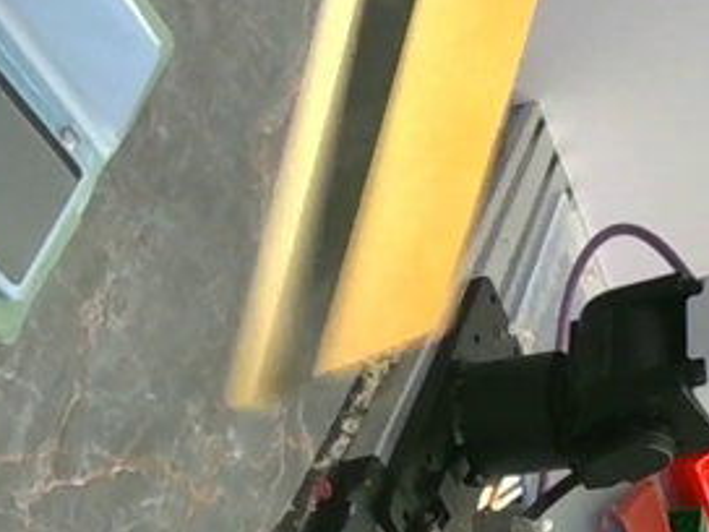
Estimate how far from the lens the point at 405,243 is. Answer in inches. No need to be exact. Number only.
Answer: 6
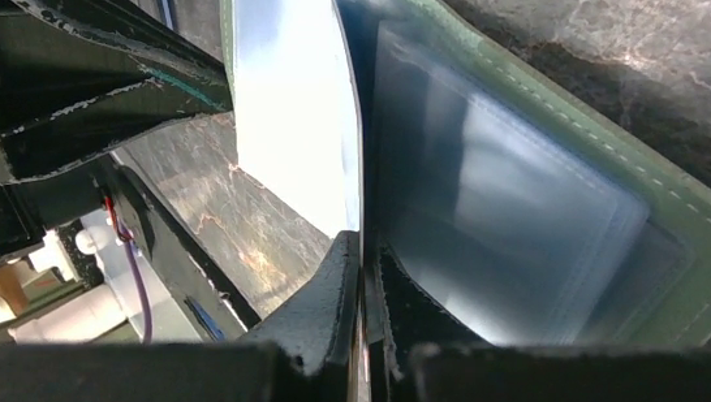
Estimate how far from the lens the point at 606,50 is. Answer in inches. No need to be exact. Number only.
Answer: 4
